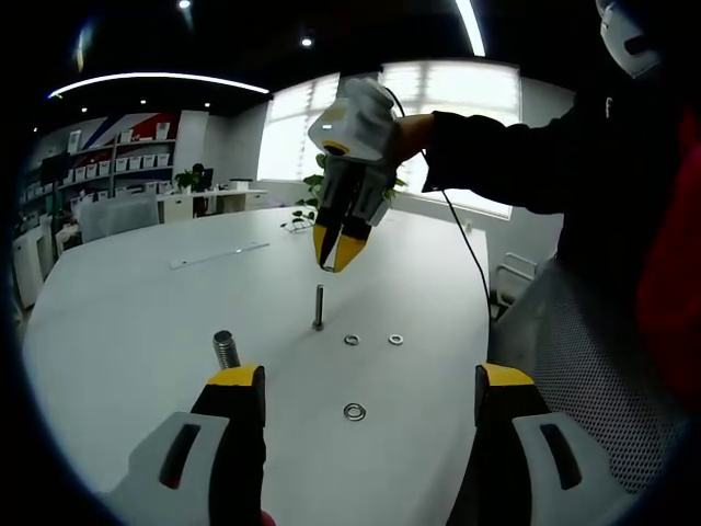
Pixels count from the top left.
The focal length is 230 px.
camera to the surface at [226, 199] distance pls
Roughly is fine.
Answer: 3.2 meters
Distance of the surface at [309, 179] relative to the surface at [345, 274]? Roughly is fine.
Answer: 0.6 meters
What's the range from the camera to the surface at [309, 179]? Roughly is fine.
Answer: 0.9 meters
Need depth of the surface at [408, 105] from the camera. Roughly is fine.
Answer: 2.4 meters
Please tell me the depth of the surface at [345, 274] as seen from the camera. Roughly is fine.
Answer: 0.5 meters
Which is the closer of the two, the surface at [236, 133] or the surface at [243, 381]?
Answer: The surface at [243, 381]
